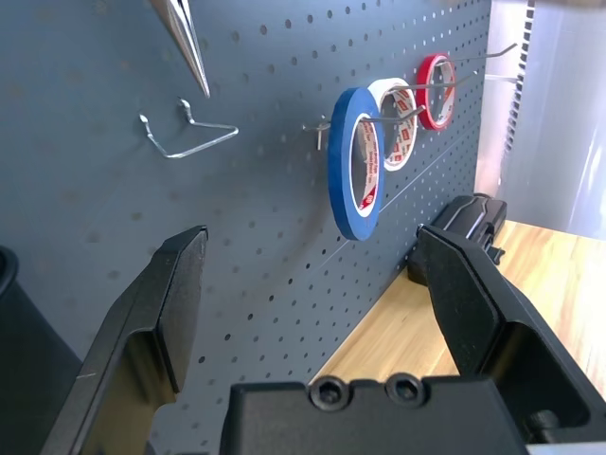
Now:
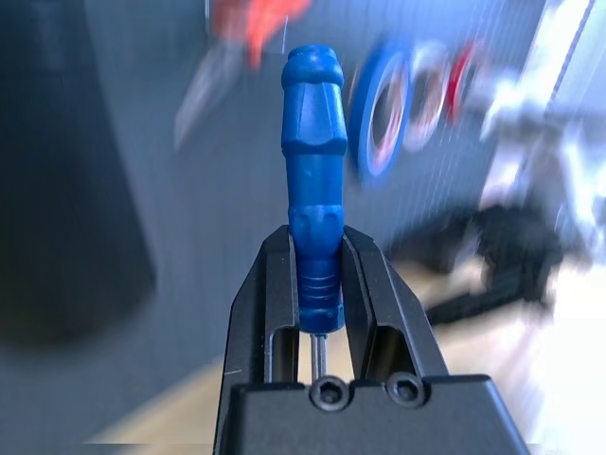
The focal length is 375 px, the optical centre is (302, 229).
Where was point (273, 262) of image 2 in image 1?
on the gripper
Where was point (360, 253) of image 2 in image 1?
on the gripper
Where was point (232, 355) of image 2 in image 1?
on the gripper
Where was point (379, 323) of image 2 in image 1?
on the gripper
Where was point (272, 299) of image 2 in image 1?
on the gripper
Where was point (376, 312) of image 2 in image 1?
on the gripper
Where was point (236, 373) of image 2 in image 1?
on the gripper
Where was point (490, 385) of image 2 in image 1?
on the gripper
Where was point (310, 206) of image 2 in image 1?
hidden
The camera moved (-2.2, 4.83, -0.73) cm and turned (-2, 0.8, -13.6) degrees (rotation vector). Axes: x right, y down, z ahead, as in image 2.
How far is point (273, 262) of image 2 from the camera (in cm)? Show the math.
In image 1: it moves with the camera, so can't triangulate
Depth by eye ≈ 10.5 cm
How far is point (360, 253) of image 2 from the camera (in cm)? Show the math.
In image 1: it moves with the camera, so can't triangulate
Depth by eye ≈ 11.1 cm
